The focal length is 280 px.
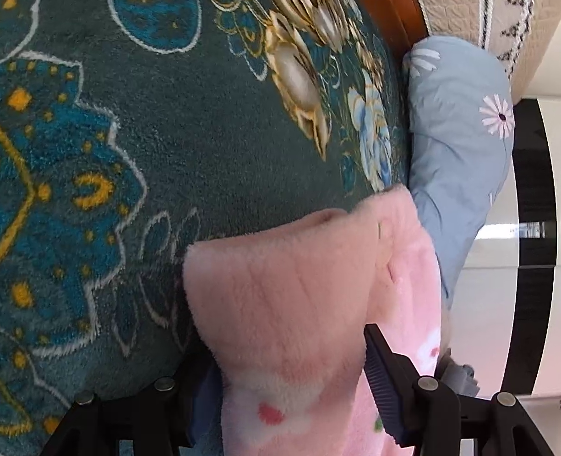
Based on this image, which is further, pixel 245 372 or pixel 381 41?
pixel 381 41

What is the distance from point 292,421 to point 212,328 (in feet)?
0.15

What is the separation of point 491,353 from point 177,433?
213.4cm

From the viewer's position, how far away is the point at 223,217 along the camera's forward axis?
4.83 inches

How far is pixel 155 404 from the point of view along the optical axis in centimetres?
6.2

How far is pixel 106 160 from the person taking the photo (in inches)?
3.00

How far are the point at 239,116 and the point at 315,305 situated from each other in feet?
0.34

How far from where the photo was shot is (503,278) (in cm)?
134.4

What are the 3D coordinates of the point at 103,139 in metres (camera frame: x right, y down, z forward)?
(-0.057, -0.030, 0.075)

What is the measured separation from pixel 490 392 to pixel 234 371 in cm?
231.5

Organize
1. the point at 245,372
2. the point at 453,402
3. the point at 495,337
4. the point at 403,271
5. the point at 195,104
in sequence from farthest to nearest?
the point at 495,337 > the point at 403,271 > the point at 195,104 > the point at 245,372 > the point at 453,402

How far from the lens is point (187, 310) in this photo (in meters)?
0.10

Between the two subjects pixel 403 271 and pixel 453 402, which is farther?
pixel 403 271

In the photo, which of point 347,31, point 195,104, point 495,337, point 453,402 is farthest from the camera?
point 495,337

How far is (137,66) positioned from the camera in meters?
0.09

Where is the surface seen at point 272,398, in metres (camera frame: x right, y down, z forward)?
(-0.003, 0.056, 0.081)

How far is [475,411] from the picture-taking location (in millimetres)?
56

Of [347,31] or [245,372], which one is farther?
[347,31]

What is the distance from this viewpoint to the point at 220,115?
0.13 m

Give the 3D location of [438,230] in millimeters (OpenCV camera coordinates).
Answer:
(354, -1, 560)

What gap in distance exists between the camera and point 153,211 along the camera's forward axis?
0.302 ft

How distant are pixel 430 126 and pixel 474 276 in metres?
1.37

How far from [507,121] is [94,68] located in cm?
86.3
